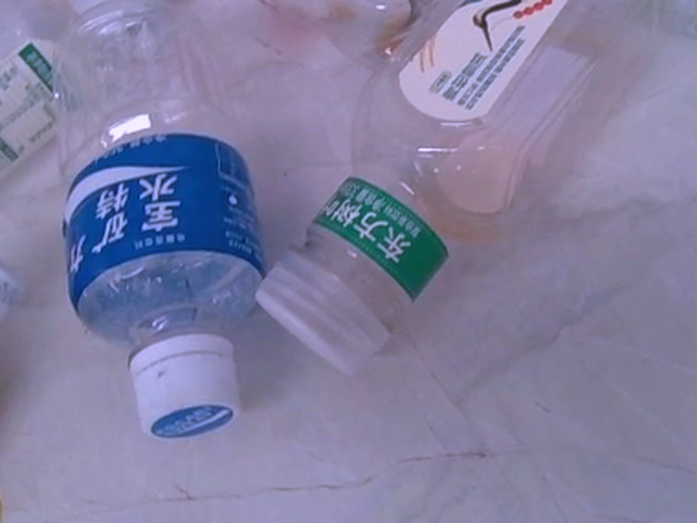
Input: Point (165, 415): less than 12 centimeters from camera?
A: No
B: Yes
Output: A
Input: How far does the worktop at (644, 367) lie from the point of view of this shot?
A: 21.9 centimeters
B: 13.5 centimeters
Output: A
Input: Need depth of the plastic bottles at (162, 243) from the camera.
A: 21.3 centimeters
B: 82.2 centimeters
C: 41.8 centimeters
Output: A
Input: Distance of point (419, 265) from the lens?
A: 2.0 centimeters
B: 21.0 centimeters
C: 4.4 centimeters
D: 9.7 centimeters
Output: B
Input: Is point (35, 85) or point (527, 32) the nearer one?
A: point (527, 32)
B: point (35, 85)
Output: A
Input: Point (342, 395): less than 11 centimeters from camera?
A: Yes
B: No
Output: B
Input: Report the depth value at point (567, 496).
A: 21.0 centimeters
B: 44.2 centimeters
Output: A
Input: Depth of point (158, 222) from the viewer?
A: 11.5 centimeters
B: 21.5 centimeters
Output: B
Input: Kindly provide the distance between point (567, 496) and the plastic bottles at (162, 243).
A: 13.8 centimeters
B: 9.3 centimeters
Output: A
